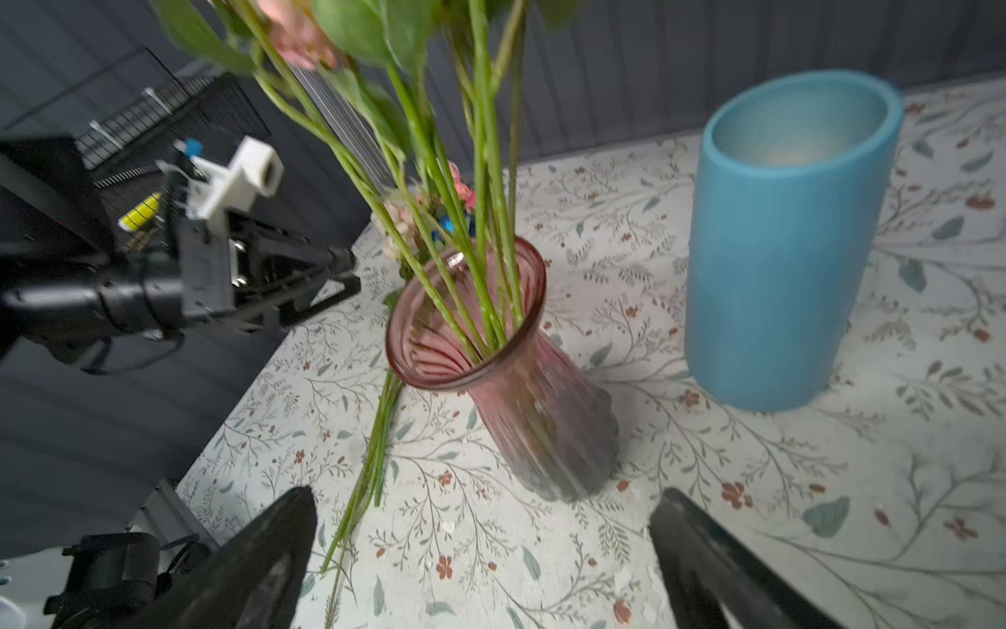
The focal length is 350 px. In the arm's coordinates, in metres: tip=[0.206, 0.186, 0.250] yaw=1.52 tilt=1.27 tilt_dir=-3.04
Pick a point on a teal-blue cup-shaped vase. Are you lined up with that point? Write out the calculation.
Teal-blue cup-shaped vase: at (801, 140)
Spot straight below the gripper: (634, 614)
Gap right in the picture ≈ 0.165 m
Gap up in the picture ≈ 0.167 m
Picture right, in the arm's axes = (cos(yaw), sin(yaw)) = (cos(1.52), sin(1.52)) = (0.051, 0.999)
Picture up, in the arm's axes = (-sin(yaw), cos(yaw)) = (-0.999, 0.051)
Move = gap right × picture right + gap up × picture up = 0.165 × (0.051, 0.999) + 0.167 × (-0.999, 0.051) = (-0.158, 0.173) m
Target = tip + move = (0.206, 0.186) + (-0.158, 0.173) = (0.048, 0.359) m
Distance to move = √((-0.158)² + 0.173²) = 0.234 m
Lined up (within 0.02 m)? 0.234 ≥ 0.02, so no
